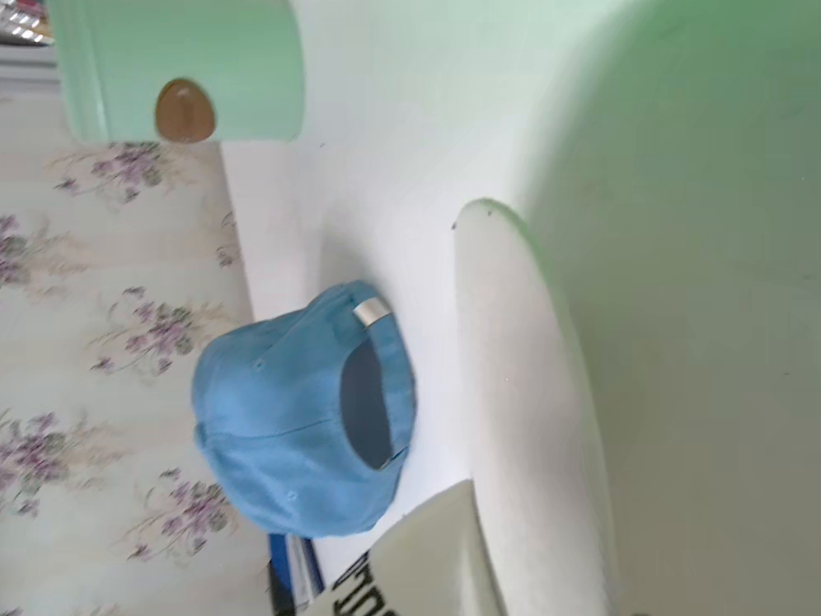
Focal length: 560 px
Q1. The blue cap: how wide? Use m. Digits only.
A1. 0.143

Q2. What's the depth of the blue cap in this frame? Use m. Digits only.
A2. 0.332

